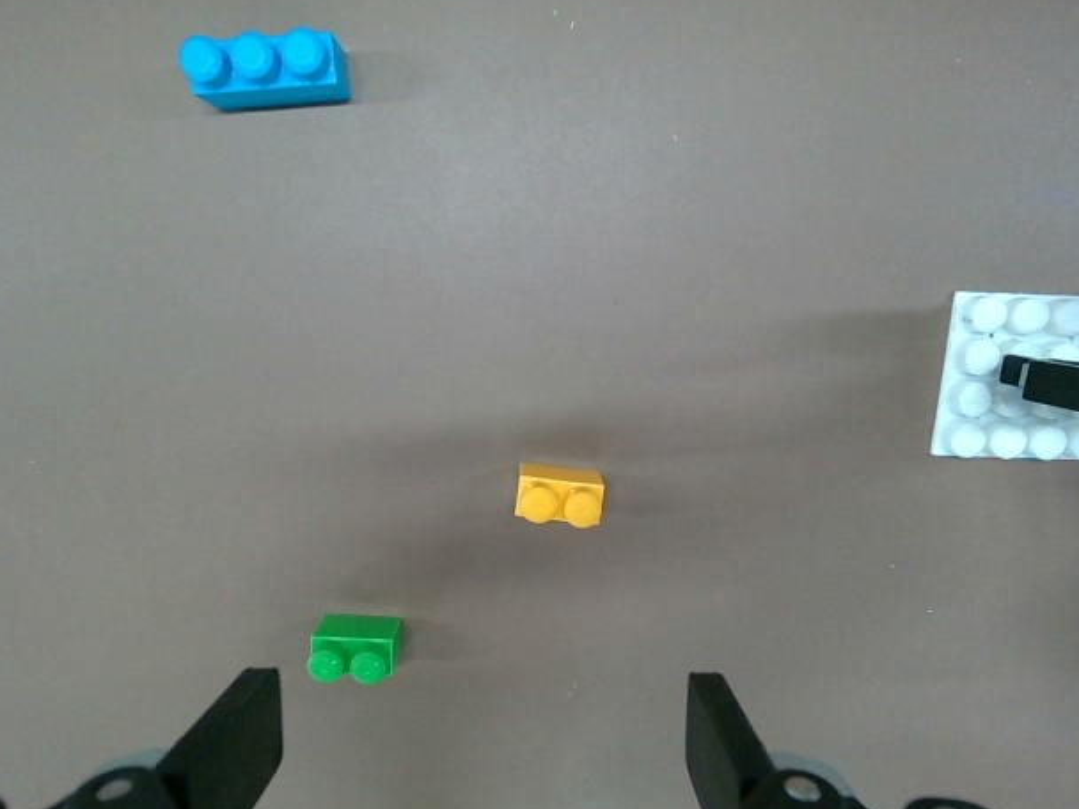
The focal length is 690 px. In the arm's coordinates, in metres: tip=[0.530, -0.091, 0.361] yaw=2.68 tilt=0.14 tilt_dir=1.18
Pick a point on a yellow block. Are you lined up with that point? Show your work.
Yellow block: at (554, 494)
Going straight down, the gripper lands at: (511, 398)
Error right in the picture ≈ 0.029 m
Error up in the picture ≈ -0.061 m
Picture right, in the arm's axes = (cos(yaw), sin(yaw)) = (cos(2.68), sin(2.68)) = (-0.895, 0.445)
Picture up, in the arm's axes = (-sin(yaw), cos(yaw)) = (-0.445, -0.895)
Move = error right · picture right + error up · picture up = 0.029 · (-0.895, 0.445) + (-0.061) · (-0.445, -0.895) = (0.001, 0.068) m
Goal = tip + move = (0.530, -0.091) + (0.001, 0.068) = (0.531, -0.023) m
Length of the move = √(0.001² + 0.068²) = 0.068 m
Lined up (within 0.02 m)? 0.068 ≥ 0.02, so no
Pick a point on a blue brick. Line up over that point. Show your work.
Blue brick: at (299, 68)
Going straight down, the gripper lands at: (511, 398)
Error right in the picture ≈ -0.128 m
Error up in the picture ≈ 0.223 m
Picture right, in the arm's axes = (cos(yaw), sin(yaw)) = (cos(2.68), sin(2.68)) = (-0.895, 0.445)
Picture up, in the arm's axes = (-sin(yaw), cos(yaw)) = (-0.445, -0.895)
Move = error right · picture right + error up · picture up = -0.128 · (-0.895, 0.445) + 0.223 · (-0.445, -0.895) = (0.015, -0.257) m
Goal = tip + move = (0.530, -0.091) + (0.015, -0.257) = (0.545, -0.348) m
Length of the move = √(0.015² + (-0.257)²) = 0.257 m
Lined up before moving (within 0.02 m)? 0.257 ≥ 0.02, so no
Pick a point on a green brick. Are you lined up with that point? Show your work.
Green brick: at (354, 644)
Going straight down, the gripper lands at: (511, 398)
Error right in the picture ≈ -0.123 m
Error up in the picture ≈ -0.177 m
Picture right, in the arm's axes = (cos(yaw), sin(yaw)) = (cos(2.68), sin(2.68)) = (-0.895, 0.445)
Picture up, in the arm's axes = (-sin(yaw), cos(yaw)) = (-0.445, -0.895)
Move = error right · picture right + error up · picture up = -0.123 · (-0.895, 0.445) + (-0.177) · (-0.445, -0.895) = (0.189, 0.104) m
Goal = tip + move = (0.530, -0.091) + (0.189, 0.104) = (0.719, 0.013) m
Length of the move = √(0.189² + 0.104²) = 0.216 m
Lined up (within 0.02 m)? 0.216 ≥ 0.02, so no
